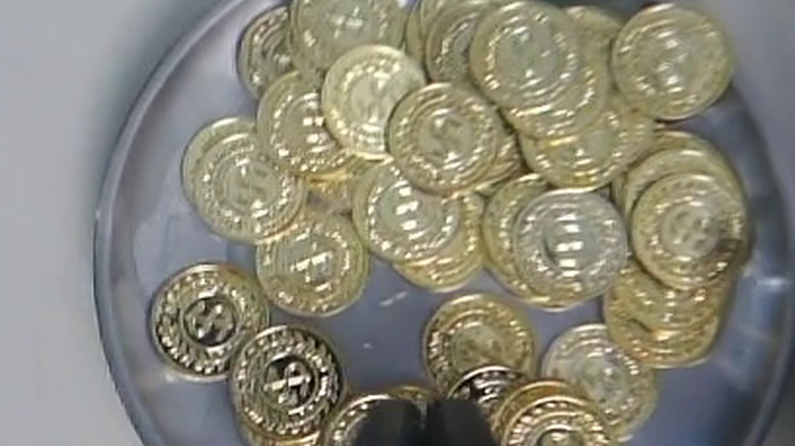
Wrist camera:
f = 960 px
[request] For the gold coin at (205, 310), is its width over 6 cm?
[reply] no
[request] What distance is the gold coin at (205, 310) from the camera at in cm?
[reply] 28.2
